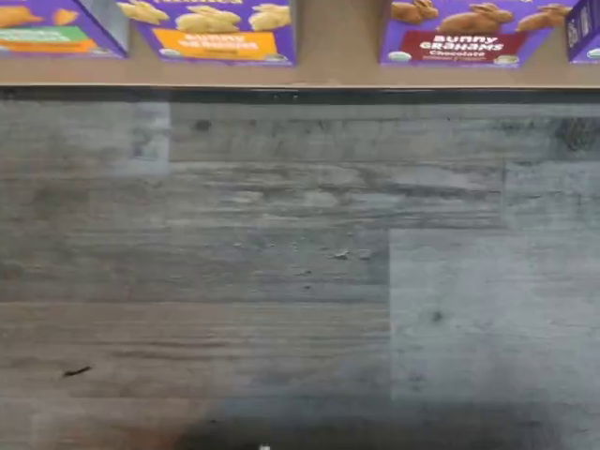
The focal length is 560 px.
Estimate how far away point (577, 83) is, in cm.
56.0
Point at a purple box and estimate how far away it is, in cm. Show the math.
Pixel: (463, 33)
Endpoints: (384, 34), (549, 34)
Apparent span = 549 − 384 = 165 px
Real span ≈ 13.9 cm
Depth = focal length × real span / apparent span = 560 × 13.9 / 165 = 47.2 cm
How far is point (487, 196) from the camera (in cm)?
61.9
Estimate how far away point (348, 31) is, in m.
0.570
